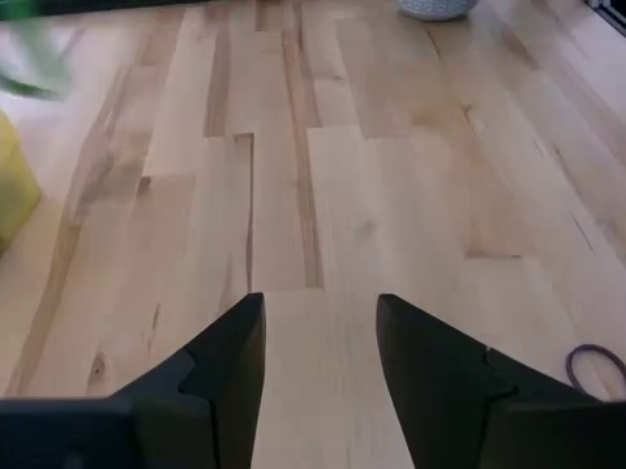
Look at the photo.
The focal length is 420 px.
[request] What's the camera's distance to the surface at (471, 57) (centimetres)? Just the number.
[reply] 41.6
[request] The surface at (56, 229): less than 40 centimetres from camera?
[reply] Yes.
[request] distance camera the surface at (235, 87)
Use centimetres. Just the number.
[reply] 39.3
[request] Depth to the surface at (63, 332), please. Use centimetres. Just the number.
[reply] 23.4
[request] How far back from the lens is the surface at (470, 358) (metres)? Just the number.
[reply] 0.072
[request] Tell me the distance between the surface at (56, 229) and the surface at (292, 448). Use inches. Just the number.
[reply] 8.6
